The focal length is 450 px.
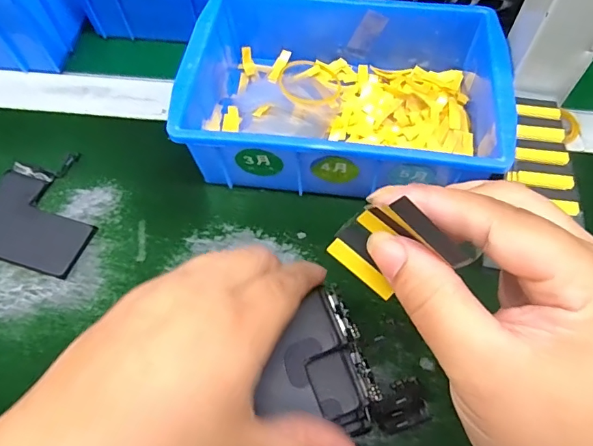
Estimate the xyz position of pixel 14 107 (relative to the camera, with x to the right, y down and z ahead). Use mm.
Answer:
(-209, -87, 349)

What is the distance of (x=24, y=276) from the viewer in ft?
0.936

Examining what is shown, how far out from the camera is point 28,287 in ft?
0.924

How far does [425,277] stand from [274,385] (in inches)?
3.68

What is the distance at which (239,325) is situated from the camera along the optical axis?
16.1cm

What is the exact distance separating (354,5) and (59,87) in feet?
0.765

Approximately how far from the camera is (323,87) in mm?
331

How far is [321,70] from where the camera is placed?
1.113ft

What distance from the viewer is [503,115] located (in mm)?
249

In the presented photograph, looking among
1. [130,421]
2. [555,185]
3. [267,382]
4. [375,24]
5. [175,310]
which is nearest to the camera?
[130,421]

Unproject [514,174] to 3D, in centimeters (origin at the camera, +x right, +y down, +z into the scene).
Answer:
(12.2, -2.7, 23.9)

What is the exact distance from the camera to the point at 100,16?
36.5 cm

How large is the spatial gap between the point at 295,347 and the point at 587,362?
120 millimetres

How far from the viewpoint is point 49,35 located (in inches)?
13.52

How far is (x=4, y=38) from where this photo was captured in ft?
1.120

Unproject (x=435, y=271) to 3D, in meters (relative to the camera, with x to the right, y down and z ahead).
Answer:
(0.044, 0.015, 0.139)

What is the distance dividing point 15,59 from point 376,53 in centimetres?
27.9

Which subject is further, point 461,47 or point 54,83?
point 54,83

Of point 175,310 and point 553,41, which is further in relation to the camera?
point 553,41

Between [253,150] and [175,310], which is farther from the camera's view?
[253,150]

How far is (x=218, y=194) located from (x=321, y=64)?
5.09 inches

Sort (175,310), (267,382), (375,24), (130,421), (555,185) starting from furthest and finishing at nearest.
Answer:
(375,24), (555,185), (267,382), (175,310), (130,421)

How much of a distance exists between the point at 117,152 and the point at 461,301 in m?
0.273
